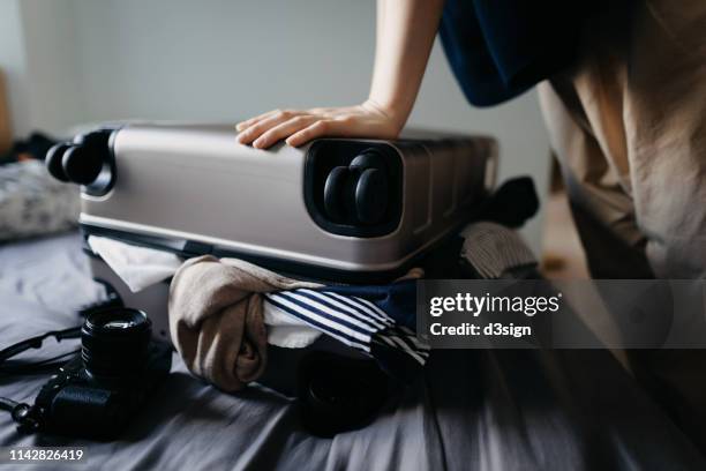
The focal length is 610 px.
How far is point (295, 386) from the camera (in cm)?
58.7
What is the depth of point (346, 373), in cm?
56.6
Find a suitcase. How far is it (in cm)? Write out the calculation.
Location: (275, 203)
Edges: (50, 169), (479, 203)
Apparent size = √((479 − 50)² + (203 − 169)²) = 430 px
Physical size ≈ 43.9 cm
Depth = focal length × physical size / apparent size = 610 × 43.9 / 430 = 62.3 cm
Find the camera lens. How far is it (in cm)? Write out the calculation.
Location: (115, 342)
Edges: (88, 372), (142, 312)
Apparent size = √((142 − 88)² + (372 − 312)²) = 81 px
Physical size ≈ 7.0 cm
Depth = focal length × physical size / apparent size = 610 × 7.0 / 81 = 52.7 cm
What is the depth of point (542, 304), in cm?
67.5
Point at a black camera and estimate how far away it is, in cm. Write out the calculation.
Location: (104, 376)
Edges: (54, 432), (150, 321)
Apparent size = √((150 − 54)² + (432 − 321)²) = 147 px
Physical size ≈ 12.6 cm
Depth = focal length × physical size / apparent size = 610 × 12.6 / 147 = 52.3 cm
